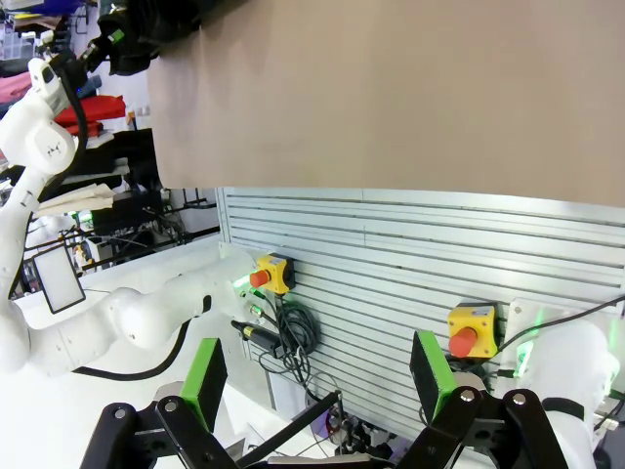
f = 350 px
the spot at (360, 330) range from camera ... 77 centimetres
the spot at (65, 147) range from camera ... 55 centimetres
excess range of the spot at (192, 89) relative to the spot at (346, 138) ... 23 centimetres
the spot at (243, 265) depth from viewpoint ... 93 centimetres
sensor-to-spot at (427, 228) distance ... 59 centimetres
